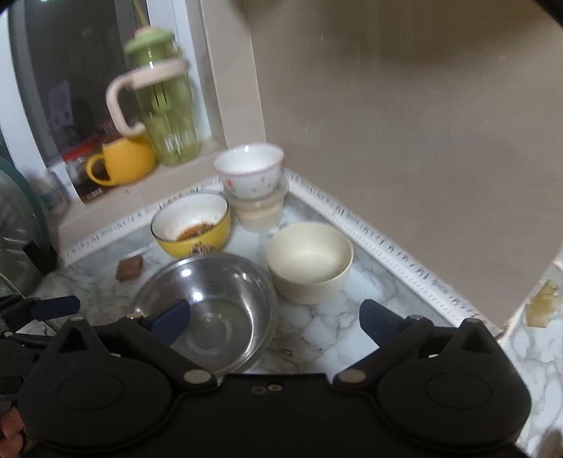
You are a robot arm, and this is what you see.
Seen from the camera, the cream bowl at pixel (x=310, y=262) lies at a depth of 38 centimetres.
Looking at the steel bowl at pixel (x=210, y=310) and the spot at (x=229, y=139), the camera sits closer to the steel bowl at pixel (x=210, y=310).
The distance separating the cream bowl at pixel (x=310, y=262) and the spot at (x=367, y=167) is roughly 16 centimetres.
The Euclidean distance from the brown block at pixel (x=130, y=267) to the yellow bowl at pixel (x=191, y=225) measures 14 centimetres.
